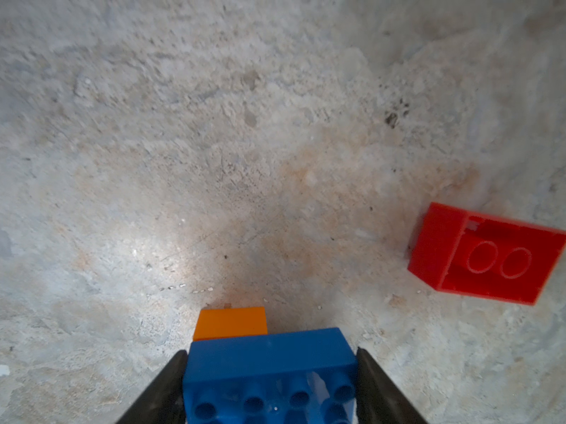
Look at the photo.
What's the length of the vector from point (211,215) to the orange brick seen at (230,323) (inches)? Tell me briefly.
Close to 1.7 inches.
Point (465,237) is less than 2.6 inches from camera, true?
no
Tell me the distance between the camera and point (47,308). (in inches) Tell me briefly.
Around 3.6 inches.
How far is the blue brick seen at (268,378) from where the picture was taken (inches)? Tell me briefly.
About 3.0 inches from the camera.
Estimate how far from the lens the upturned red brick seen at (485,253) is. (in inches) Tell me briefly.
Around 3.5 inches.
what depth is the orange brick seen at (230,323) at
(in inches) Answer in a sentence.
It's roughly 3.8 inches from the lens.
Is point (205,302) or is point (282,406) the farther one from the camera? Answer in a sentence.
That would be point (205,302).
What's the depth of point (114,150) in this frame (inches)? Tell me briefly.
About 3.4 inches from the camera.
